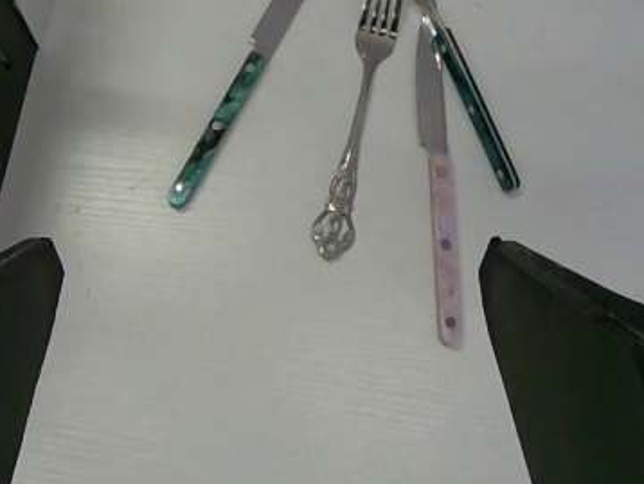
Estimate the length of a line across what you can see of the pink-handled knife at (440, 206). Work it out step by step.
Physical size ≈ 21.1 cm
Edges: (424, 25), (454, 348)
Size in pixels = √((454 - 424)² + (348 - 25)²) = 324 px
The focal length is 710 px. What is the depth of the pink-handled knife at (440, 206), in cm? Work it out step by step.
Depth = focal length · physical size / size in pixels = 710 · 21.1 / 324 = 46.2 cm
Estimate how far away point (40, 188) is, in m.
0.433
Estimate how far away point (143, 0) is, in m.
0.482
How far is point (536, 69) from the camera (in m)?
0.471
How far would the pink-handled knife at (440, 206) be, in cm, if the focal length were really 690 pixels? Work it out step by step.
Depth = focal length · physical size / size in pixels = 690 · 21.1 / 324 = 44.9 cm
